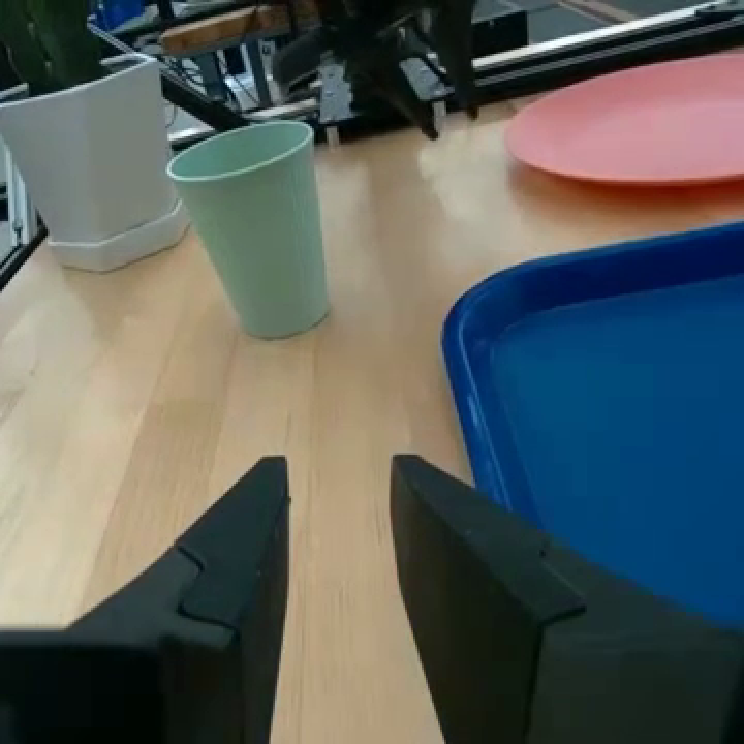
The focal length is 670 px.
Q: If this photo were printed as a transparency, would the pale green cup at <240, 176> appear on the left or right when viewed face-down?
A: Right.
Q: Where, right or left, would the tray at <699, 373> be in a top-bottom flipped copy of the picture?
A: Right.
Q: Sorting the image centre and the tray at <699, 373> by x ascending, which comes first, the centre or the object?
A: The centre.
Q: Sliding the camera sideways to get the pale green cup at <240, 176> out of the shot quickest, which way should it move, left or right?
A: Right.
